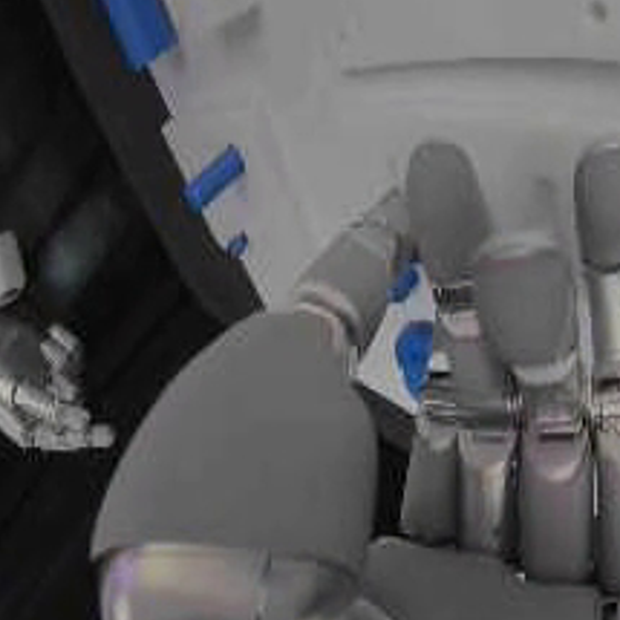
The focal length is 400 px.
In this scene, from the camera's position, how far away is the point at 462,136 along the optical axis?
0.123 meters

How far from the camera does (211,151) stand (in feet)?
0.865

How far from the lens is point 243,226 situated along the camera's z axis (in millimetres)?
291

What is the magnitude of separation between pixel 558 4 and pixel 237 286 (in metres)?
0.416

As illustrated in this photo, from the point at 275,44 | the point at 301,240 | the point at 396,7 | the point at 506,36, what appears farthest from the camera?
the point at 301,240

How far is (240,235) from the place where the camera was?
0.984 feet

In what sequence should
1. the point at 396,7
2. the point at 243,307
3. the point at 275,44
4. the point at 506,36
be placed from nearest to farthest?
the point at 506,36 < the point at 396,7 < the point at 275,44 < the point at 243,307

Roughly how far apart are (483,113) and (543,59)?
0.087 feet

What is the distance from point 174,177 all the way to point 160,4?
0.206m

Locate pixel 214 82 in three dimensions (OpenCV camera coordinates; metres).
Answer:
(-0.062, -0.112, 0.229)

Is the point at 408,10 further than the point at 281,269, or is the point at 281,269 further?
the point at 281,269

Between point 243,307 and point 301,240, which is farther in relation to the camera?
point 243,307

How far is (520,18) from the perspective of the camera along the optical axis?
0.276 ft

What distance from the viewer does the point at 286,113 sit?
0.647ft

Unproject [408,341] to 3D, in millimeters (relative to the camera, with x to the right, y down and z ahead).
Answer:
(57, 15, 225)

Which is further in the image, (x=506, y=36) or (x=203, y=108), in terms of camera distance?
(x=203, y=108)

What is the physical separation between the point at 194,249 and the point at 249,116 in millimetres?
318

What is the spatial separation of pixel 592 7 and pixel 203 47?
8.26 inches

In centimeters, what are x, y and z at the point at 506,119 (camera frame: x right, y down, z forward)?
(6.1, -5.0, 10.9)

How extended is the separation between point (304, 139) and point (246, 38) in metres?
0.052

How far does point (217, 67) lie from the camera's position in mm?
218

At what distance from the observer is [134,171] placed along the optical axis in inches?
20.45

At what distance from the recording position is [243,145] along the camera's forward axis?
0.745 feet
